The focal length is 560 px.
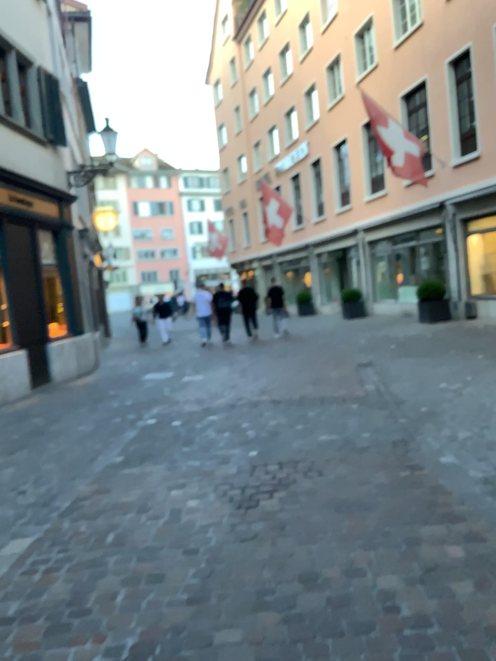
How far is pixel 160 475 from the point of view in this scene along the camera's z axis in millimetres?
4090

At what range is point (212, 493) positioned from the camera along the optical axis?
142 inches

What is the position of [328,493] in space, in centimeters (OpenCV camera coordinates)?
(50, 105, 344)

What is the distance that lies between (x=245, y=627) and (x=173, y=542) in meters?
0.90

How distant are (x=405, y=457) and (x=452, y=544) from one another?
4.41ft

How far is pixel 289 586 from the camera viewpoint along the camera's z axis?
2.39 meters

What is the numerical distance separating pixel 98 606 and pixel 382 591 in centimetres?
120

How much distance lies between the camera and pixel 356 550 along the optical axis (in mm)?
2662

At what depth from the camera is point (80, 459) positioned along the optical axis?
4.73 m

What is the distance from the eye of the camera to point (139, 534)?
122 inches

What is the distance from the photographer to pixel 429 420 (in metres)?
4.71

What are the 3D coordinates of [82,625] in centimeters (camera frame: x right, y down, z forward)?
(-67, 123, 226)

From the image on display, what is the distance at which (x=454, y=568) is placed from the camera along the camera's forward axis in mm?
2441

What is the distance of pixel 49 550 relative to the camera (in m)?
3.04

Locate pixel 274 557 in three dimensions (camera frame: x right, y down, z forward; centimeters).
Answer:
(13, 112, 265)
